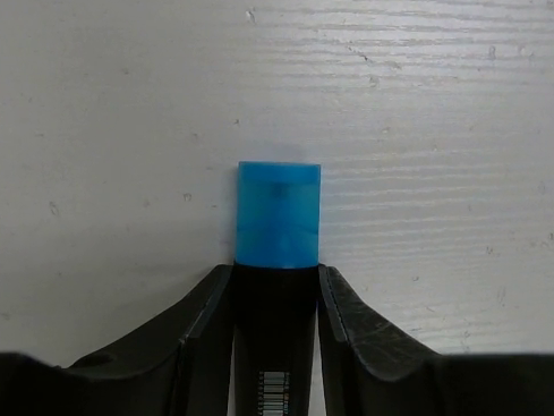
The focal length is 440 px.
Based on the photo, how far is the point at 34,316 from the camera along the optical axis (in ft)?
0.510

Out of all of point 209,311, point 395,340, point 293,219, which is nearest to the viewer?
point 395,340

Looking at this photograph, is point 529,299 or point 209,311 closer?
point 209,311

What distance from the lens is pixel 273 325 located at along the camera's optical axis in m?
0.138

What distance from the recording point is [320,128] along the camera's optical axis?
0.153 metres

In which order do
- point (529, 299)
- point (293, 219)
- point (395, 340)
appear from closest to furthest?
point (395, 340) < point (293, 219) < point (529, 299)

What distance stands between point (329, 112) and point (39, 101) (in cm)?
9.6

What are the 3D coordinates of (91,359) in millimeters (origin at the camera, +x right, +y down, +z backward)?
(-31, 26, -75)

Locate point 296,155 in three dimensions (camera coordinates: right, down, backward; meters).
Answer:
(0.007, -0.018, -0.153)

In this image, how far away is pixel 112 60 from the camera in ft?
0.488

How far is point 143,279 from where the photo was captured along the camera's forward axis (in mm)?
155

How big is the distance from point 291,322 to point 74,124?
0.317 feet

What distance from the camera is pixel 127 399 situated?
46mm

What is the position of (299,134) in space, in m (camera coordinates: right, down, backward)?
(0.008, -0.025, -0.153)

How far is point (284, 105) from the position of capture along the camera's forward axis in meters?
0.152

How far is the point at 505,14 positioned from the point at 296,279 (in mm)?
116

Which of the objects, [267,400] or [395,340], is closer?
[395,340]

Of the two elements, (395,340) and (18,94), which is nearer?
(395,340)

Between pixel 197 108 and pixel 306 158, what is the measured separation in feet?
0.132

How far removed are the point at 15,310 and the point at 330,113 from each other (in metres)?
0.128

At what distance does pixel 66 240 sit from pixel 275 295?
0.075 metres

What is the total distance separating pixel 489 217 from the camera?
157 mm

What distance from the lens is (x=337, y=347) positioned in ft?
0.258
